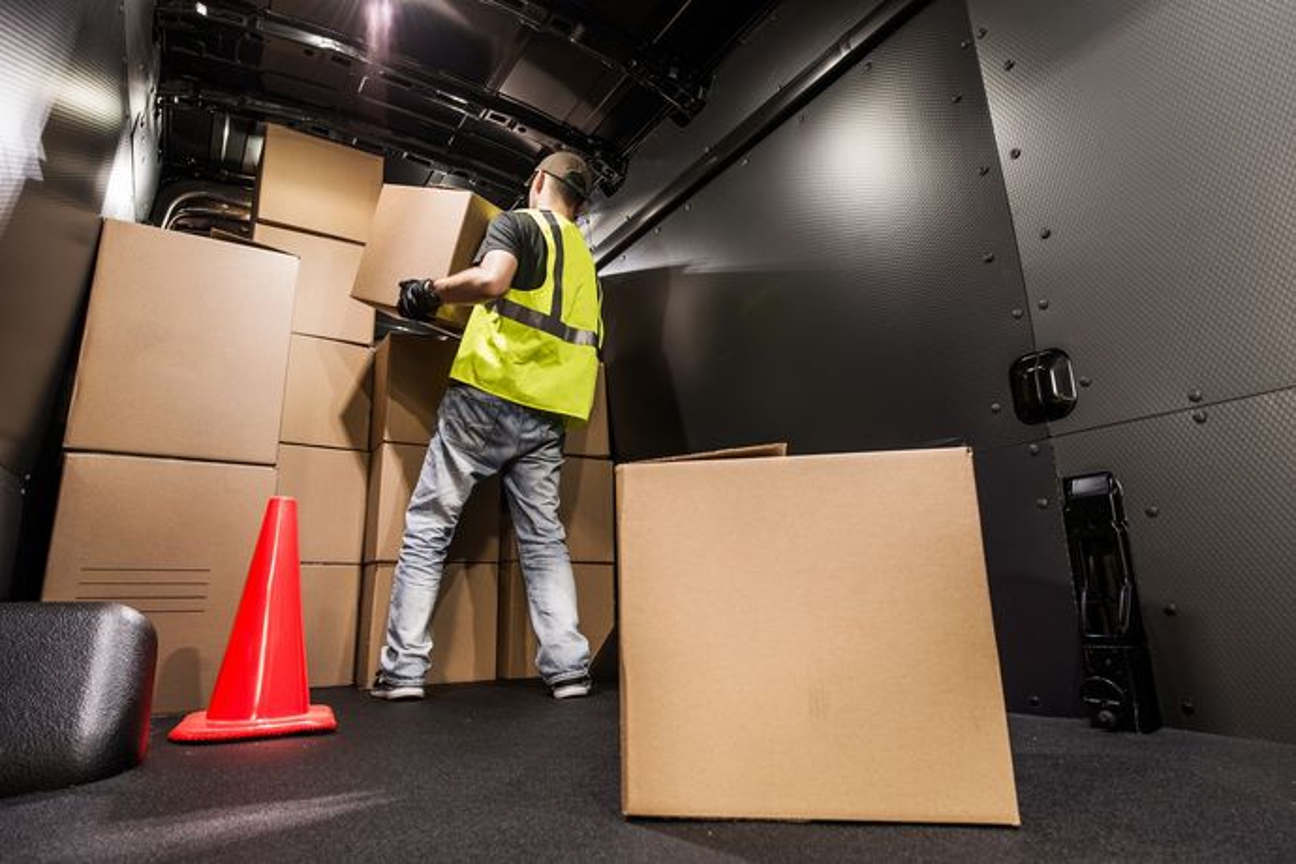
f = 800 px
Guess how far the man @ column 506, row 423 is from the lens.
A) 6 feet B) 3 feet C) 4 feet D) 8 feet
D) 8 feet
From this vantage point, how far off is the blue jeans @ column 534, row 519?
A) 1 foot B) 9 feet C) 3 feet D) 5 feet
B) 9 feet
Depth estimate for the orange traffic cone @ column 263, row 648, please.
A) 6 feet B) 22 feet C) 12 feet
A) 6 feet
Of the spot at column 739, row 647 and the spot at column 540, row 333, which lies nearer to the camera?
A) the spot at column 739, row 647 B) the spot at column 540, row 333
A) the spot at column 739, row 647
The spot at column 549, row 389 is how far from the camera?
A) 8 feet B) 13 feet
A) 8 feet
